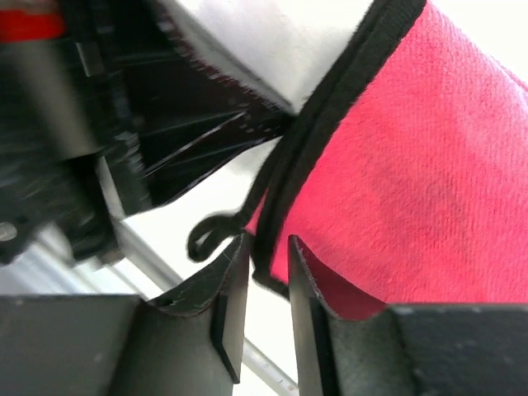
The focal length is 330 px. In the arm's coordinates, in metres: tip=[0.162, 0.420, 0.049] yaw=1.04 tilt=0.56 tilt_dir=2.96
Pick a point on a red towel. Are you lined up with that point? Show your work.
Red towel: pixel (411, 204)
Spot straight below the gripper: (274, 227)
Offset right in the image ≈ 0.065 m
Offset up in the image ≈ 0.016 m
Image right, in the arm's axes = (cos(yaw), sin(yaw)) = (cos(1.04), sin(1.04)) = (0.506, 0.862)
Image up, in the arm's axes = (-sin(yaw), cos(yaw)) = (-0.862, 0.506)
Move = offset right × image right + offset up × image up = 0.065 × (0.506, 0.862) + 0.016 × (-0.862, 0.506) = (0.019, 0.064) m
New position = tip + move = (0.162, 0.420) + (0.019, 0.064) = (0.181, 0.484) m
Distance to move = √(0.019² + 0.064²) = 0.067 m
Lined up (within 0.02 m)? 0.067 ≥ 0.02, so no
